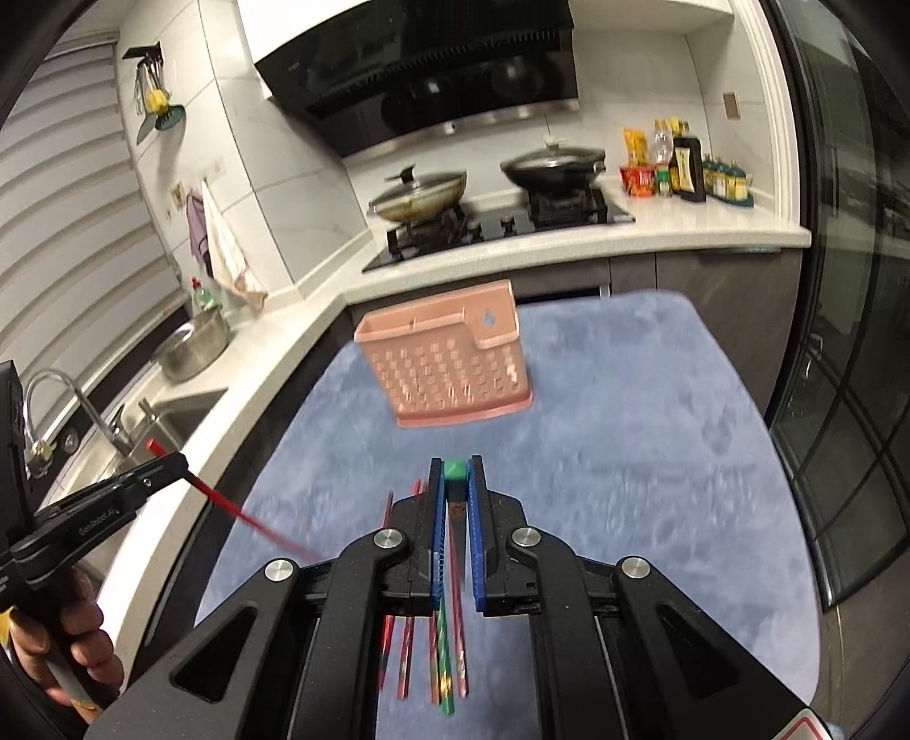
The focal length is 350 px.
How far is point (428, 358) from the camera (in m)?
0.40
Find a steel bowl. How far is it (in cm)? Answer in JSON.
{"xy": [203, 337], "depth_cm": 74.7}
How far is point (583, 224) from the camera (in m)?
0.79
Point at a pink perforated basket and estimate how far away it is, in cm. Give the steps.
Location: (447, 361)
Opposite edges: (375, 375), (520, 343)
Apparent size = sqrt((520 - 375)^2 + (375 - 343)^2) = 148 px
Physical size ≈ 17.9 cm
Distance from the camera = focal length * physical size / apparent size = 350 * 17.9 / 148 = 42.3 cm
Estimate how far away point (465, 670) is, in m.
0.22
